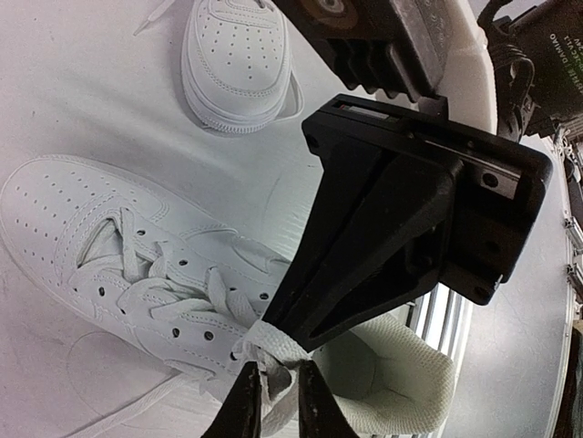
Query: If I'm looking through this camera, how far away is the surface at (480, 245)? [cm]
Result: 10.1 centimetres
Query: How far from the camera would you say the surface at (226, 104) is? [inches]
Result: 8.2 inches
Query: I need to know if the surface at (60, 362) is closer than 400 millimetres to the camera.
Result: yes
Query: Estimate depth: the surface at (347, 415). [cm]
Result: 13.0 centimetres
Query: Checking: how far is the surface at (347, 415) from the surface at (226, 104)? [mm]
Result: 206 millimetres
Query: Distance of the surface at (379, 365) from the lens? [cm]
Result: 17.7 centimetres
